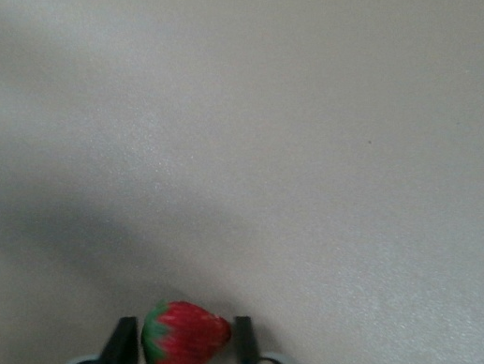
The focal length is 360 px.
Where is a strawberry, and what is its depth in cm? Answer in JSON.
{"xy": [183, 335], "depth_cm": 13.7}
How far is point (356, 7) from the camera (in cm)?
18.5
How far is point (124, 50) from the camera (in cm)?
20.0
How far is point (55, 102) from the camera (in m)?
0.200
